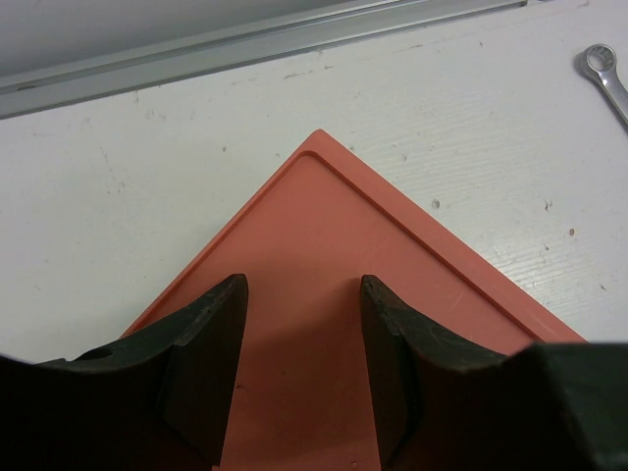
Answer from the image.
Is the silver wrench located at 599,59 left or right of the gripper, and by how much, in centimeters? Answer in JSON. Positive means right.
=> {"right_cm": 25.2}
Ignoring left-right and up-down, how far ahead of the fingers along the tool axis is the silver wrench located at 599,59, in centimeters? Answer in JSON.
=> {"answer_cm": 25.0}
